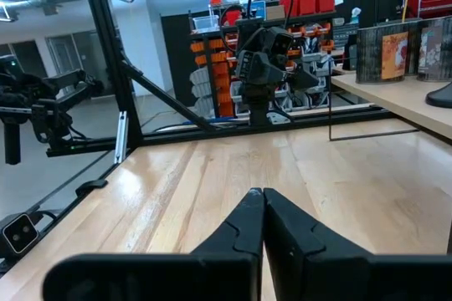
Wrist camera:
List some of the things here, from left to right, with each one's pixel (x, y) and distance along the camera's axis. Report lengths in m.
1. orange storage bin: [197, 47], 2.750 m
2. orange storage bin: [213, 43], 2.679 m
3. orange storage bin: [225, 109], 2.952 m
4. black metal shelf: [317, 17], 2.110 m
5. orange storage bin: [328, 45], 2.213 m

